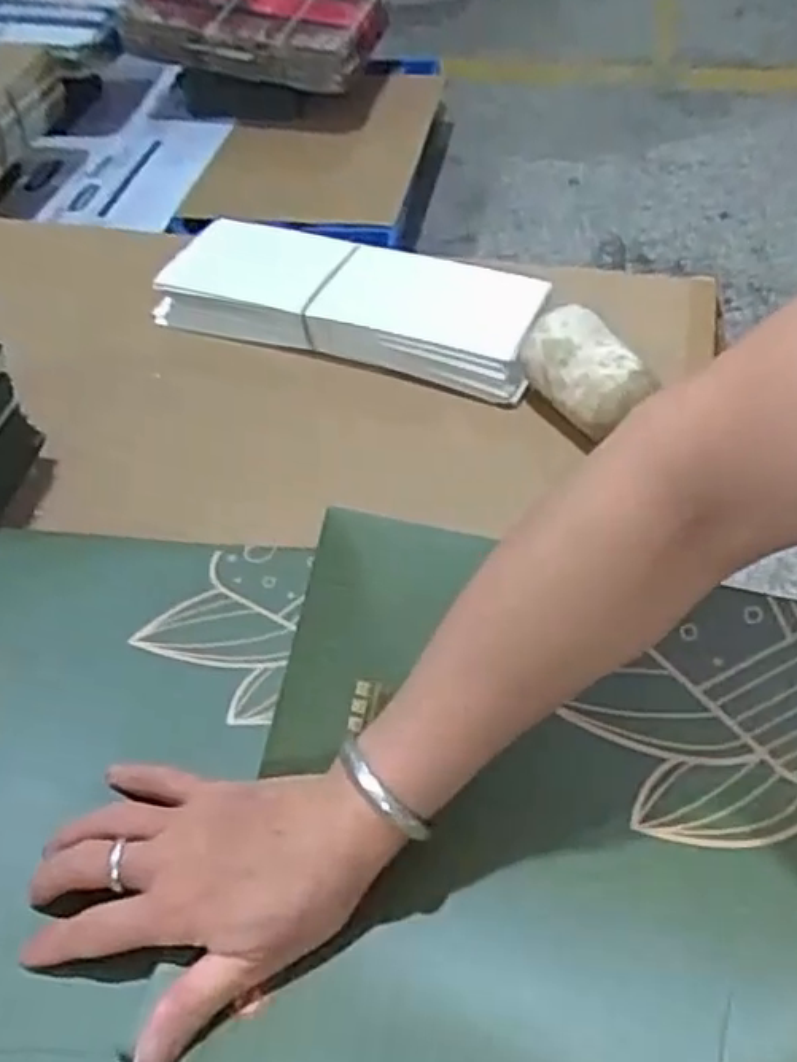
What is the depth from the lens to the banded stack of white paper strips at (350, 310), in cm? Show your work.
Edge pixels: (152, 282), (523, 369)
True span across the view ≈ 28.5 cm
Span in the image = √((523 - 152)² + (369 - 282)²) = 381 px
Focal length ≈ 920 px
Distance = focal length × true span / span in the image = 920 × 28.5 / 381 = 68.8 cm
